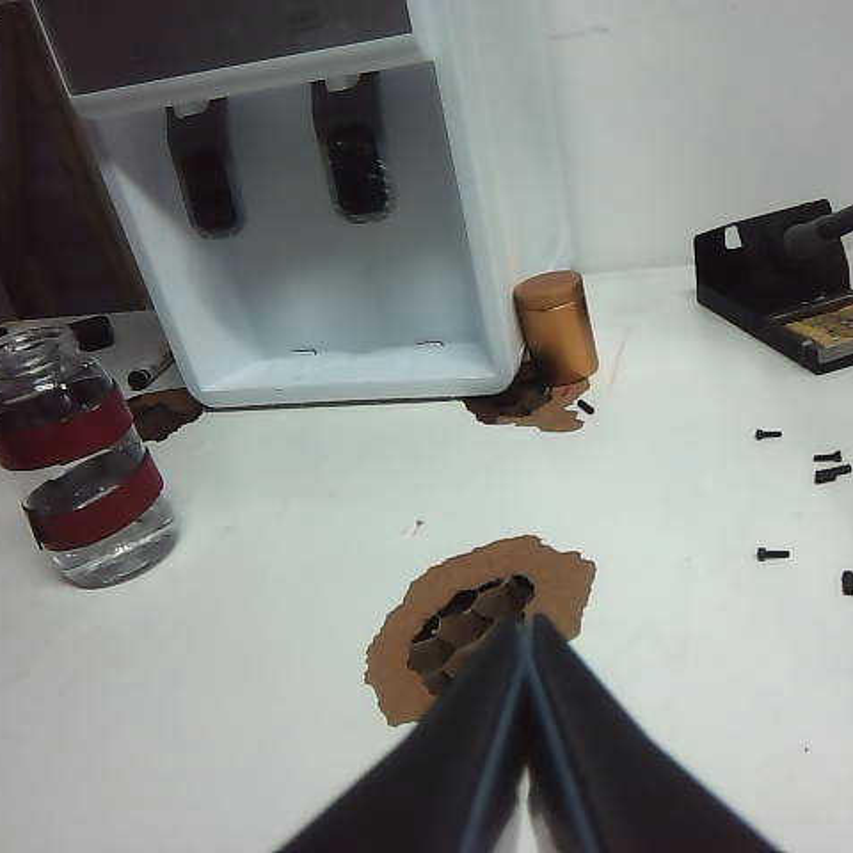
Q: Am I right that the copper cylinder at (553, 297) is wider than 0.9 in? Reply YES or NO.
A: YES
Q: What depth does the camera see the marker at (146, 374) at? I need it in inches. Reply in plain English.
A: The depth of the marker at (146, 374) is 26.9 in.
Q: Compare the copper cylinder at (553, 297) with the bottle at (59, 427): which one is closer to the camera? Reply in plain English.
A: The nearer to the camera, of the copper cylinder at (553, 297) and the bottle at (59, 427), is the bottle.
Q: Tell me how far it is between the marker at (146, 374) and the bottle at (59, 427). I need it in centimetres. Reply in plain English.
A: In the real scene, the marker at (146, 374) and the bottle at (59, 427) are separated by 31.1 cm, point to point.
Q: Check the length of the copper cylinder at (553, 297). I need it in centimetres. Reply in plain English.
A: Taking its longest dimension, the copper cylinder at (553, 297) measures about 7.5 cm.
